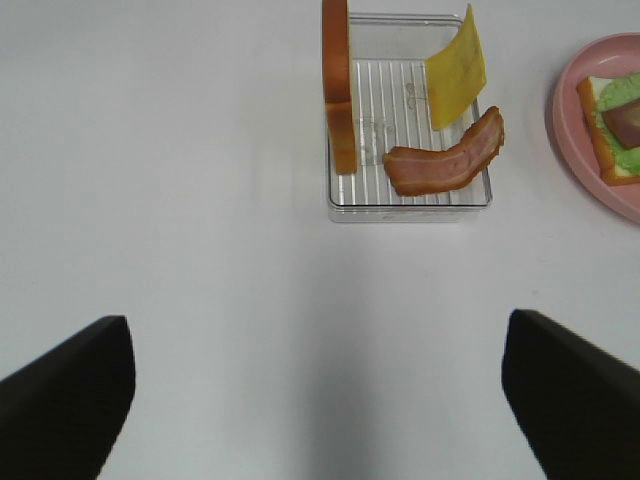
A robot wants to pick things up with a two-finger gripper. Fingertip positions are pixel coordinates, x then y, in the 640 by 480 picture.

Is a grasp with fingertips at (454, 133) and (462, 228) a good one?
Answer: No

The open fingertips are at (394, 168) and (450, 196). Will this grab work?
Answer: No

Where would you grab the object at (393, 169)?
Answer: [[432, 142], [439, 229]]

